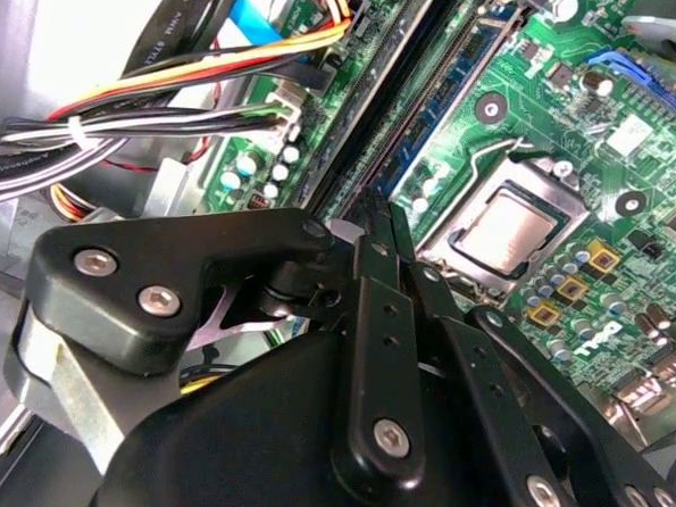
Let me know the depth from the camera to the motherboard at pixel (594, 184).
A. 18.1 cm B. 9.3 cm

A

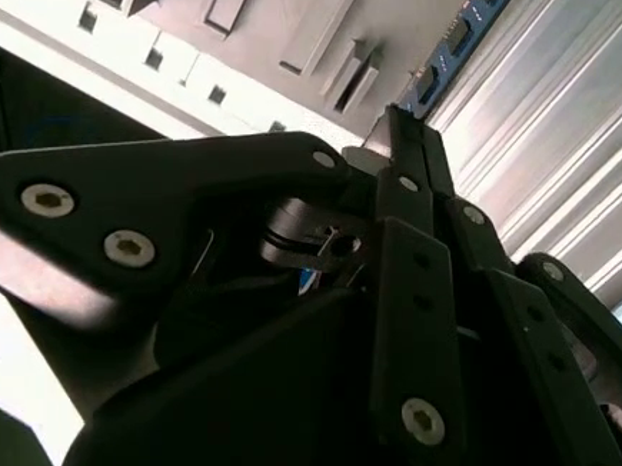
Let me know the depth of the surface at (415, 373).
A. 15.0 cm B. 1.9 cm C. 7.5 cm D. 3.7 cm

C

